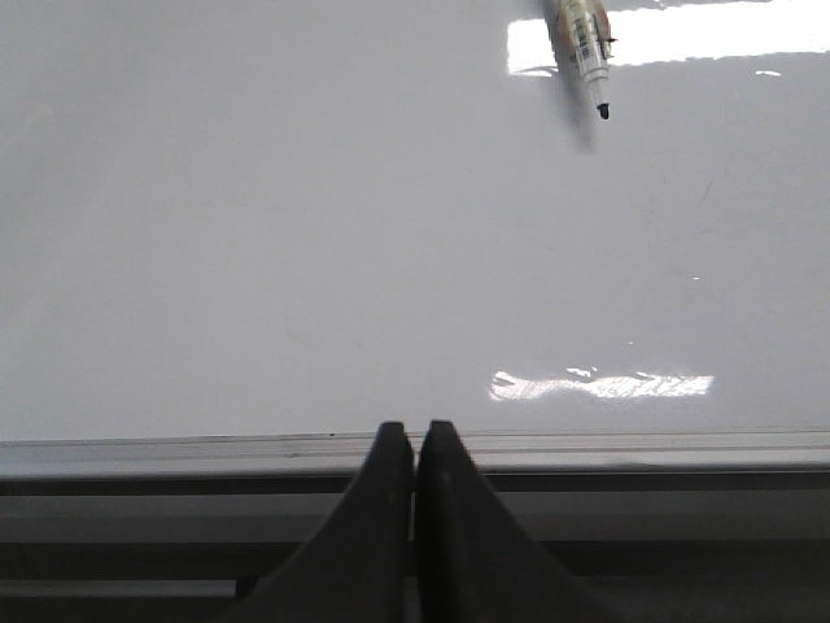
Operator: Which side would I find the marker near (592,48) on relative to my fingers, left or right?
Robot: right
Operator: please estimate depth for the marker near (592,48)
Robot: about 34.7 cm
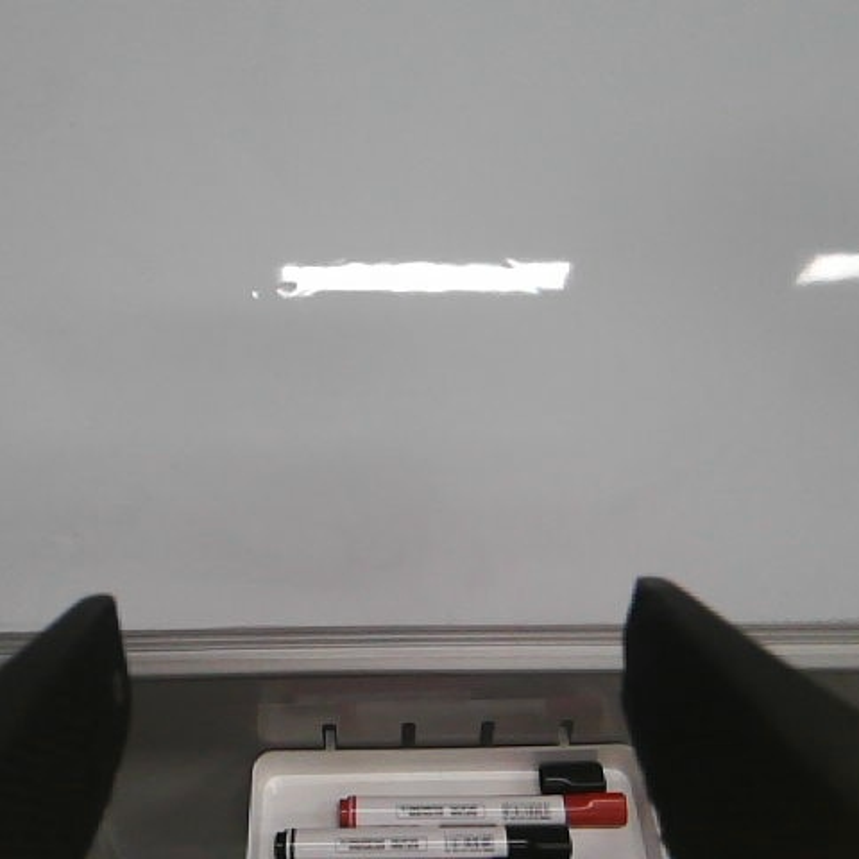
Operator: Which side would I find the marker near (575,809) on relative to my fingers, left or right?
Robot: right
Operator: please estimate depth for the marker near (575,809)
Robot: about 43.4 cm
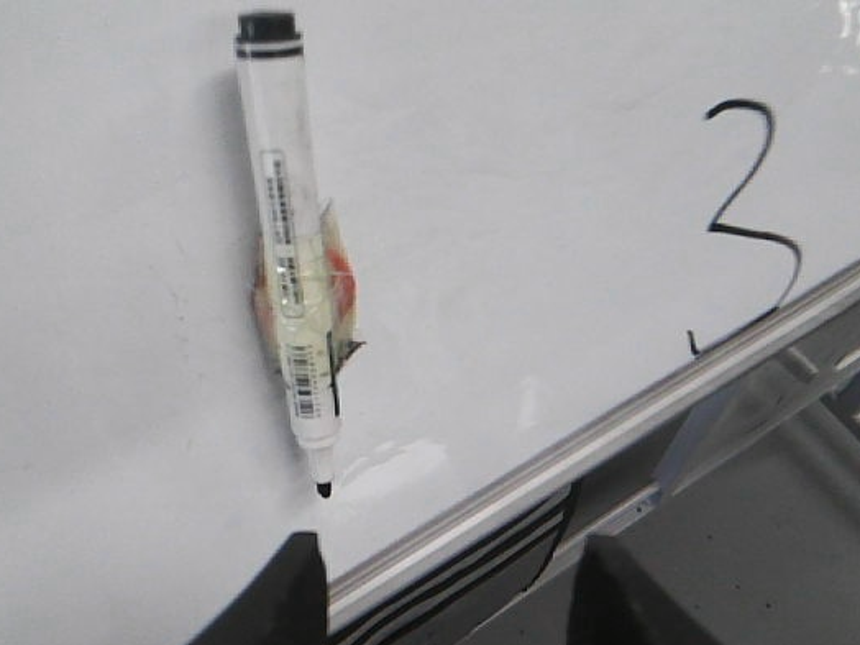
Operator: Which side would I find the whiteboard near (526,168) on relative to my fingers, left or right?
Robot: right
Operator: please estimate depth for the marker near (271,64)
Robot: about 18.6 cm
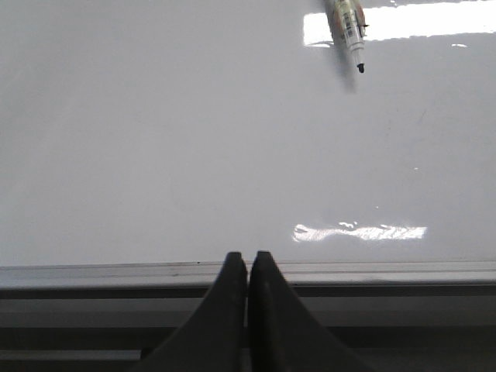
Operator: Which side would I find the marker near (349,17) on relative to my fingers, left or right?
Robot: right
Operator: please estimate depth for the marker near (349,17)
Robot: about 35.1 cm
